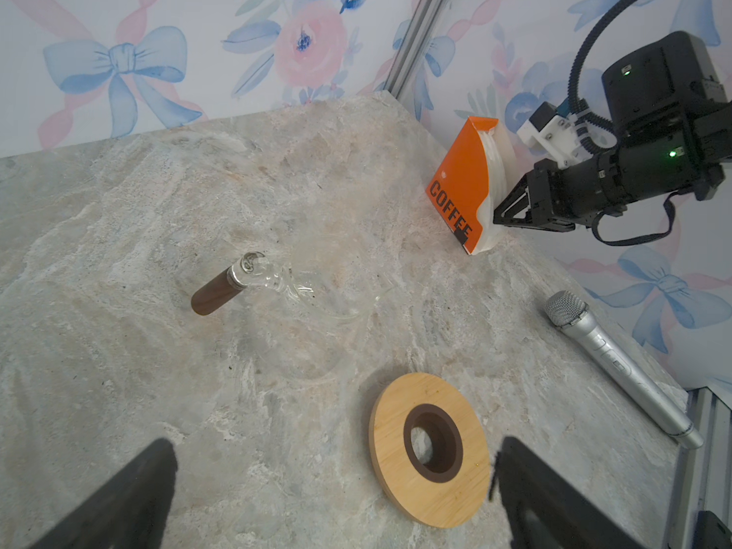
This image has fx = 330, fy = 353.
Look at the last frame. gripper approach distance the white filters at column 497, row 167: 382 millimeters
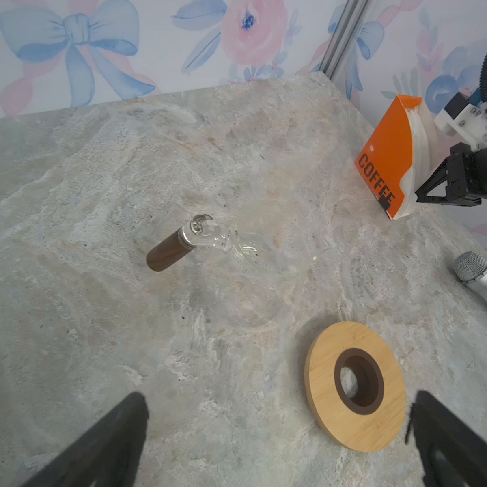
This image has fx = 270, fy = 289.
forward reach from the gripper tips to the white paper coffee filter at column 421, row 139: 373 millimeters
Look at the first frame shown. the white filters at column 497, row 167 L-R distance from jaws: 219 millimeters to the right
